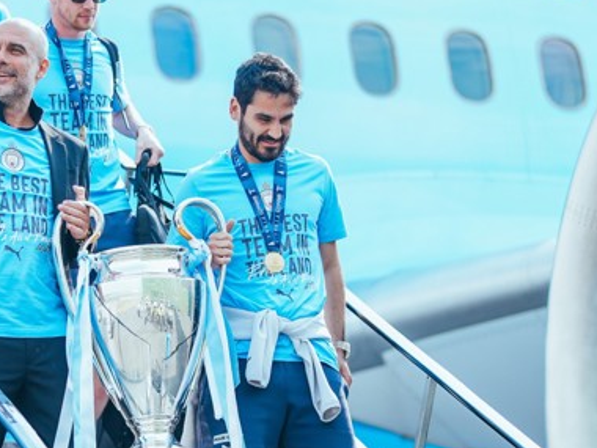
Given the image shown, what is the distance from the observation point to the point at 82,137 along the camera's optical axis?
5897 mm

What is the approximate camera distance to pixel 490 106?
9.77 metres

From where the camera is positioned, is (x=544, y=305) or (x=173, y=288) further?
(x=544, y=305)

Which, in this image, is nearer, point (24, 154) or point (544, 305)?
point (24, 154)

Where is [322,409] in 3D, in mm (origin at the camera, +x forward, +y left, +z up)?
(5240, -62, -477)

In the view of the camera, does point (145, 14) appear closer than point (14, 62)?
No

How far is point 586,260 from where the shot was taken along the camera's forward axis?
6.29 m

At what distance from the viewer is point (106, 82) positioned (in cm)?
599

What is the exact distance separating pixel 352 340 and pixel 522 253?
843 millimetres

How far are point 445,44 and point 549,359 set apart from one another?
3.70 metres

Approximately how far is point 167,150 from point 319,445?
11.7 feet

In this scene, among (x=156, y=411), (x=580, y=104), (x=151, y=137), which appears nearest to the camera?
(x=156, y=411)

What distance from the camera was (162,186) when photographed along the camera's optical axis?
21.0 feet

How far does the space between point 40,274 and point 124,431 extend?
1.95 ft

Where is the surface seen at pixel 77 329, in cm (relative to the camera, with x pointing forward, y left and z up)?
(468, 51, -24)

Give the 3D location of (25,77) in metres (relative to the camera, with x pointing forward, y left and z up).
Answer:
(5.06, 0.69, 0.37)

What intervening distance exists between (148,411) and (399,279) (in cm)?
419

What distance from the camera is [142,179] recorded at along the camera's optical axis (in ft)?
19.6

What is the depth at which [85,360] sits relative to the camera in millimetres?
4613

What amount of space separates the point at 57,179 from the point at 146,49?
396cm

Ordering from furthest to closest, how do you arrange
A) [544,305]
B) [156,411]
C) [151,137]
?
[544,305] → [151,137] → [156,411]

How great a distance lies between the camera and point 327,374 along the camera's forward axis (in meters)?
5.34

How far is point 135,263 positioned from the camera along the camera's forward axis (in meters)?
4.76
